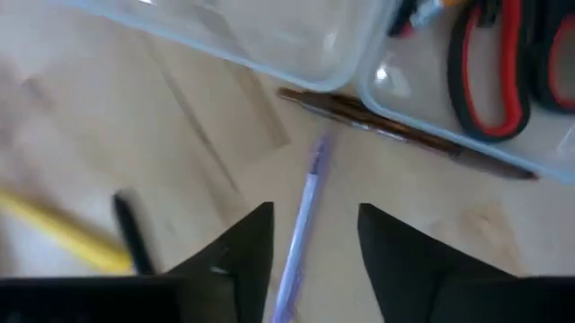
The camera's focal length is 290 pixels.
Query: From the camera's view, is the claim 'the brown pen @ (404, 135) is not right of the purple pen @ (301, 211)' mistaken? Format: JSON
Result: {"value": "yes"}
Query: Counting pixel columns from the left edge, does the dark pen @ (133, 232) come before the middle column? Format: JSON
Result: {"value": "yes"}
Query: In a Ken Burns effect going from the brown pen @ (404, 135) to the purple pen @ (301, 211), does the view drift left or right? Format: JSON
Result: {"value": "left"}
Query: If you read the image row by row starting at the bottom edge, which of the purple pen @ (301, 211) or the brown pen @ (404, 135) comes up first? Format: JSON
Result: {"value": "the purple pen"}
